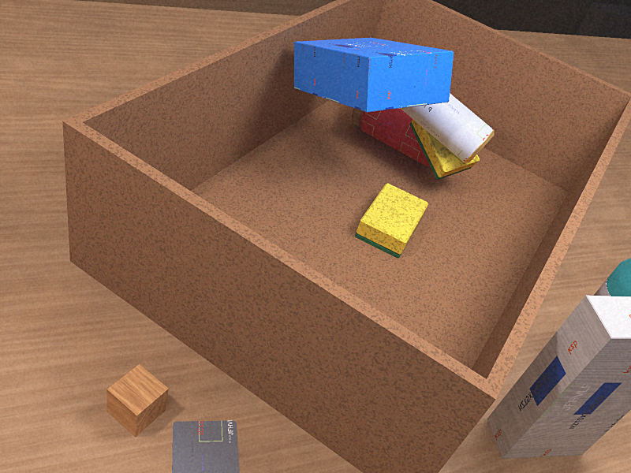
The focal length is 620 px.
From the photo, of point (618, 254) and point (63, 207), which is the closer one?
point (63, 207)

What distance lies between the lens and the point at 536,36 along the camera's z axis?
1.379 m

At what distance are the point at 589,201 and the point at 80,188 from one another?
0.482 metres

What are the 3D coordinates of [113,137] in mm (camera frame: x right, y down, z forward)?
(-184, -90, 563)

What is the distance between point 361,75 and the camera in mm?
634

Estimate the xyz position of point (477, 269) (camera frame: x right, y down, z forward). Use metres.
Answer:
(0.198, 0.040, 0.758)

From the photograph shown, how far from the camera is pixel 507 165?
0.950m

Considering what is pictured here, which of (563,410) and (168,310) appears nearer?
(563,410)

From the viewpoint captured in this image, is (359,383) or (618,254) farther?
(618,254)

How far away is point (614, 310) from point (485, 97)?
52.9cm

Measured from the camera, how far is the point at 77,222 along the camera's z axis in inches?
22.87

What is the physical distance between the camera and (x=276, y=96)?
803 millimetres

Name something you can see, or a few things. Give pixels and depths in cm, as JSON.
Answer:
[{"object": "block", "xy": [136, 400], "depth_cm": 49.7}, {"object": "box", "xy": [570, 385], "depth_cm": 49.4}, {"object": "sponge", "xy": [391, 220], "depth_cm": 74.1}]

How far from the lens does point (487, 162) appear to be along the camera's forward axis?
37.06 inches

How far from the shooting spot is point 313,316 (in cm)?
46.6

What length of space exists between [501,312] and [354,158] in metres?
0.296

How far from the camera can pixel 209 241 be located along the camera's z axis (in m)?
0.488

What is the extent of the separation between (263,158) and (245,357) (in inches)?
13.64
